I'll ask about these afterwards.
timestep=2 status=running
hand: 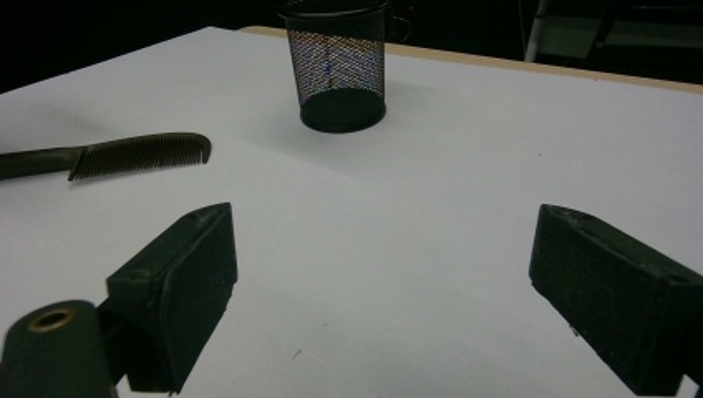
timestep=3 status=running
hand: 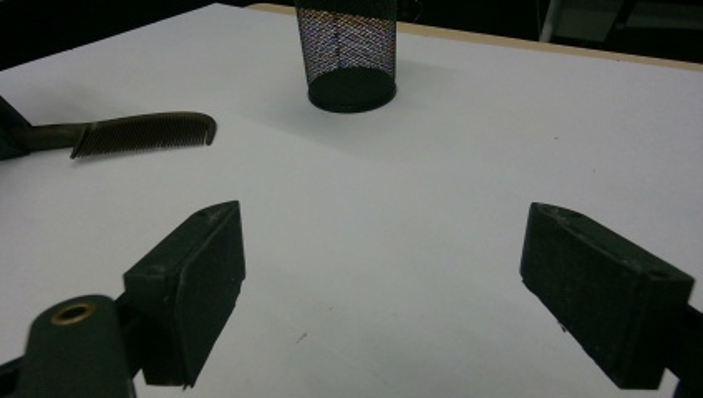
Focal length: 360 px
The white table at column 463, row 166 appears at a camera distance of 25 centimetres.
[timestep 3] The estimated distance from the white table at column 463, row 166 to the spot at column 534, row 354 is 13 centimetres.
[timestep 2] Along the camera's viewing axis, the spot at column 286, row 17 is 27 centimetres out.
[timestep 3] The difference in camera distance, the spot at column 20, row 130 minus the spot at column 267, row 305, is 11 centimetres.
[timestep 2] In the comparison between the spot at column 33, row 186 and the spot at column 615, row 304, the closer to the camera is the spot at column 615, row 304.
